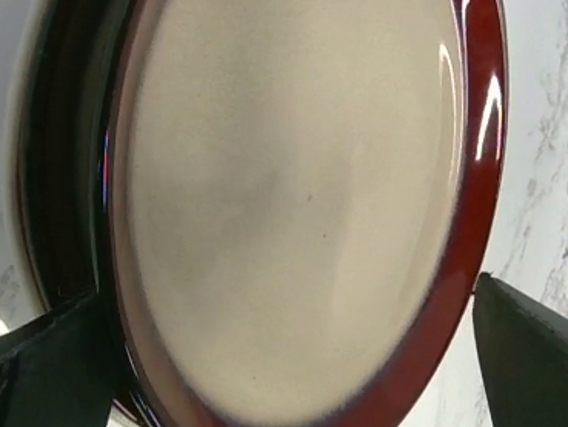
Point <125, 14> sits 11.6 cm from the camera.
Point <162, 114> and point <470, 218> differ in depth, and the closer of them is point <162, 114>.
Point <337, 82> lies at a distance from point <162, 114> of about 6.9 cm.
From where the picture was taken, point <114, 215> is about 12.0 cm away.
The straight-line distance between point <197, 57> and point <470, 218> is 14.7 cm.
In this image, the depth of point <97, 347> is roughly 13.0 cm.
A string stretched from point <97, 347> to point <114, 215> would measure 3.1 cm.
The camera's distance to point <337, 82> is greater than its distance to point <197, 57> by 4.1 cm.
